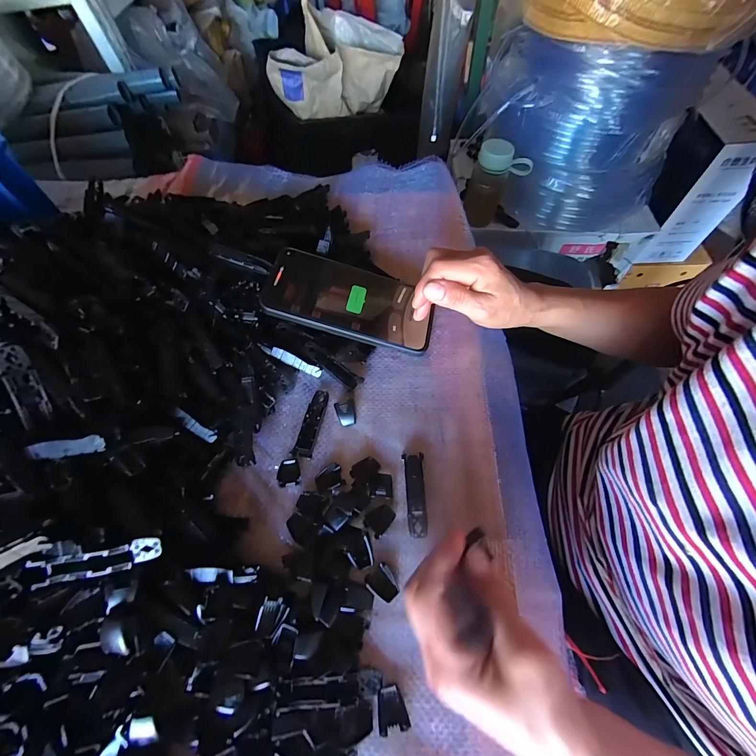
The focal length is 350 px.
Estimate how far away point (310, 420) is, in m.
0.31
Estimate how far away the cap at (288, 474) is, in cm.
29.3
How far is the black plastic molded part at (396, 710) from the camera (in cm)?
21.8
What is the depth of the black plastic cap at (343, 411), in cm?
31.5
